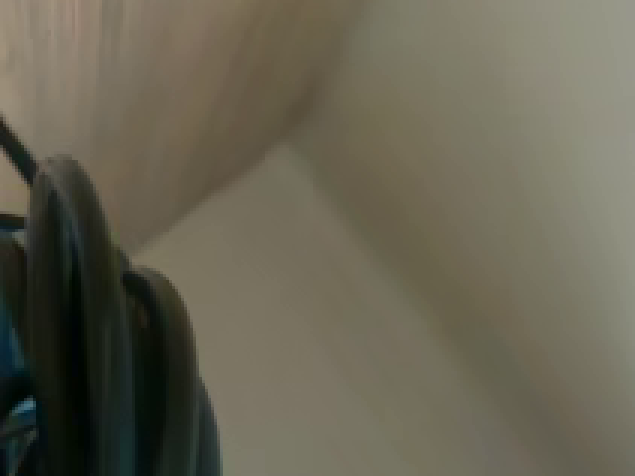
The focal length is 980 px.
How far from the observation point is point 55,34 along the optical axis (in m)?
0.426

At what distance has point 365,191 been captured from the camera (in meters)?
0.982

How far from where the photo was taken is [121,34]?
47.8 centimetres

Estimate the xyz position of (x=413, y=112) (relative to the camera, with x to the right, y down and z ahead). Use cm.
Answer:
(7.3, -10.0, 82.4)

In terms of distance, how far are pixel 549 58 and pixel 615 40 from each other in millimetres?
57

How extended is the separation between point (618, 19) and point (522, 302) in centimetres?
31.6

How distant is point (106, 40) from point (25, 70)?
0.048m

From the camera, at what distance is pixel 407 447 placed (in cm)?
101.1

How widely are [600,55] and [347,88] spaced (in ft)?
1.025

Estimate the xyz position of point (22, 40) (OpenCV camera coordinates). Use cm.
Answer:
(-12.6, -8.5, 40.8)

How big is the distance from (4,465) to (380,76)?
2.540 ft

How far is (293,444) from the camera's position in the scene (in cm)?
97.9

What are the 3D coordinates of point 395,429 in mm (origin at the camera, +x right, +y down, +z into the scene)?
(75, 194, 1011)

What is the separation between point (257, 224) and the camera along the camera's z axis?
3.357 ft

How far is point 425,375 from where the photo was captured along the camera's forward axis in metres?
1.034

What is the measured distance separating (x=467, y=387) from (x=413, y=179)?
10.04 inches

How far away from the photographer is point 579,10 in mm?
602

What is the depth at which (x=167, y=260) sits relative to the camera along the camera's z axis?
38.80 inches
